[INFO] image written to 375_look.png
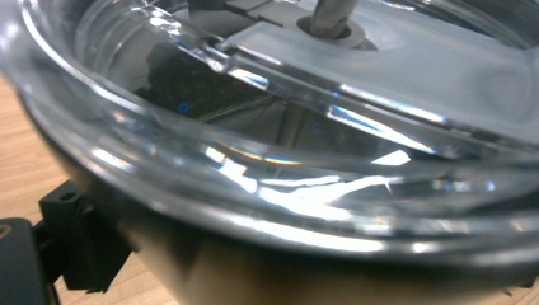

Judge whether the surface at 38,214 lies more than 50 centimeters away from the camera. nope
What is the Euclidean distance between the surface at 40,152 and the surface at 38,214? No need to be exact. About 7 centimeters apart.
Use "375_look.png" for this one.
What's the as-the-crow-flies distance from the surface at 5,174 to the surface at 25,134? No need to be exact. approx 5 centimeters
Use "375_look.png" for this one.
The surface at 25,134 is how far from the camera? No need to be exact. Approximately 27 centimeters.
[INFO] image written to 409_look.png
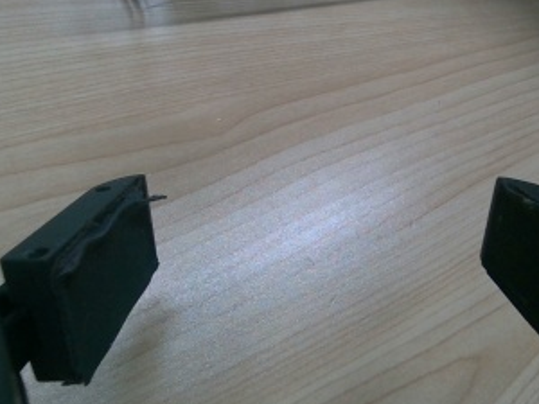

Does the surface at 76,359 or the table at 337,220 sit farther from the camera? Farther: the table at 337,220
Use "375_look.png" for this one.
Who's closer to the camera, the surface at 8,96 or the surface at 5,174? The closer one is the surface at 5,174.
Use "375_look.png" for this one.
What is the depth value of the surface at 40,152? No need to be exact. The camera is 26 centimeters from the surface at 40,152.
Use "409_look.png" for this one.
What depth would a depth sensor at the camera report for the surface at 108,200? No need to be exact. 8 centimeters or so.
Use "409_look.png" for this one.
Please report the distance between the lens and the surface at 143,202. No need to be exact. Approximately 9 centimeters.
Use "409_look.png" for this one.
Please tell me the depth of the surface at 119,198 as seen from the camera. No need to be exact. It's 9 centimeters away.
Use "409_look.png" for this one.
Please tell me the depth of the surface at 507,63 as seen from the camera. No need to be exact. About 24 centimeters.
